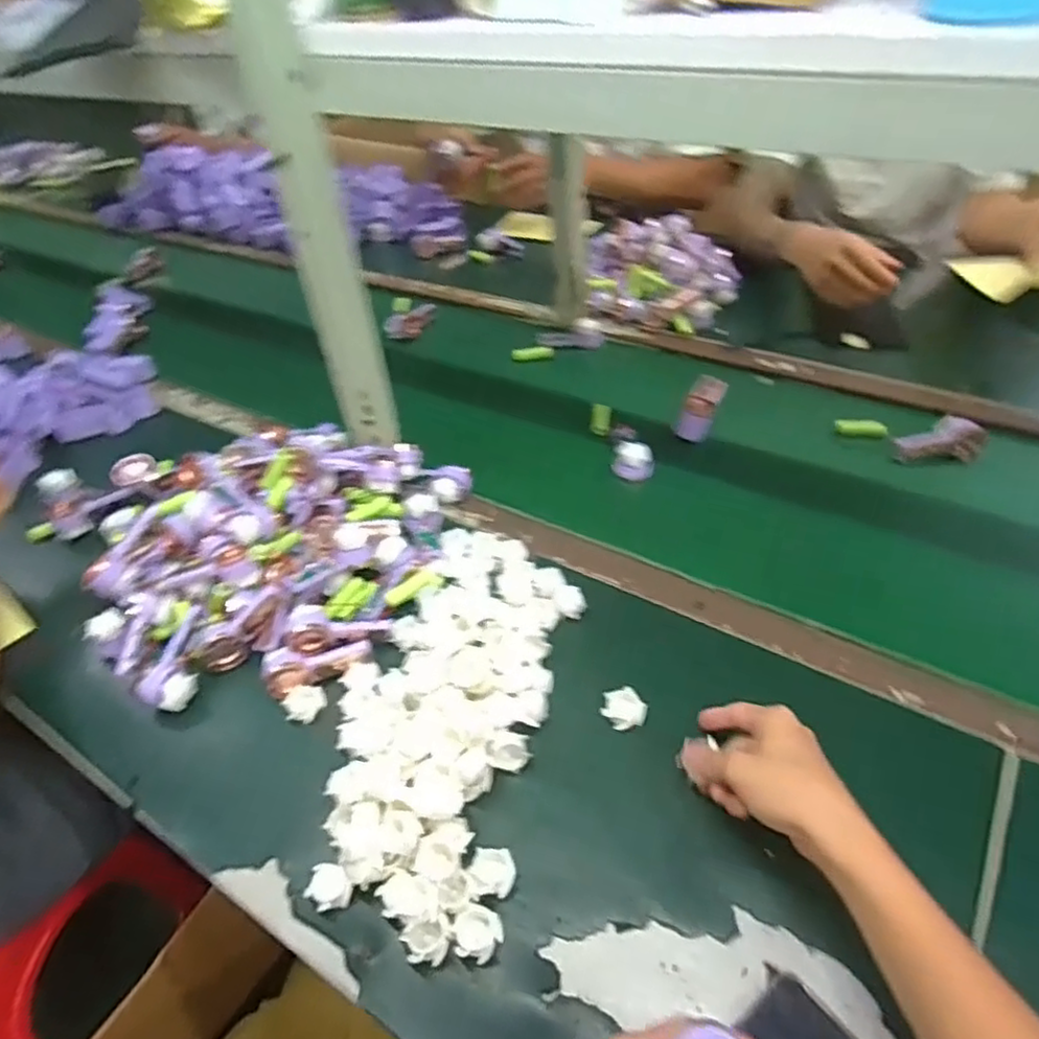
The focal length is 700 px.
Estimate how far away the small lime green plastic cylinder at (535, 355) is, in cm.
104.6
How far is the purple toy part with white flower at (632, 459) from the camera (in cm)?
81.5
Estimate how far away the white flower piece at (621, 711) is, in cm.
58.3
